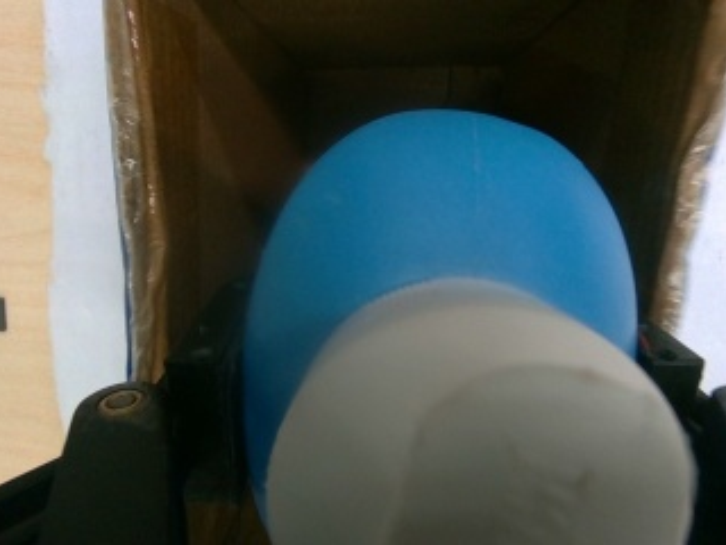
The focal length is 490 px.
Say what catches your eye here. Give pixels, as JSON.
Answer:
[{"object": "matte white cylindrical cap", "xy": [445, 341]}]

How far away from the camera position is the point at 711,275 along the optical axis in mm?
241

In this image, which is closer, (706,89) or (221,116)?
(706,89)

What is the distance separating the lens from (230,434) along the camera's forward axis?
8.5cm

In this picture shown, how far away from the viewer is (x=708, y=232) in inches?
9.34

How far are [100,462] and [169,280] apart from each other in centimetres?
4.1

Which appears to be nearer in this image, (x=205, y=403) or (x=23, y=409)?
(x=205, y=403)

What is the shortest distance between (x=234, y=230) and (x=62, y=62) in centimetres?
18.3

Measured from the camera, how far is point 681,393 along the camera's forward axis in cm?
8.4

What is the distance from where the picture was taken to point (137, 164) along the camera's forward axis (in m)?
0.087

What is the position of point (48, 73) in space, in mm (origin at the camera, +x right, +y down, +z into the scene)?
(-160, -101, 247)

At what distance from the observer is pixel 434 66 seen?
9.11 inches

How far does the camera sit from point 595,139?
12.1 cm

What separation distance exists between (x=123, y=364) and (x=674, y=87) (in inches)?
11.14

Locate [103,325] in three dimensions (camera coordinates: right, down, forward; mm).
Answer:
(-146, 30, 274)

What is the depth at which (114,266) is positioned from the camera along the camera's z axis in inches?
10.49

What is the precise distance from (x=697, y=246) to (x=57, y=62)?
0.328m

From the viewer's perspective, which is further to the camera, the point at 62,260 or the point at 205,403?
the point at 62,260
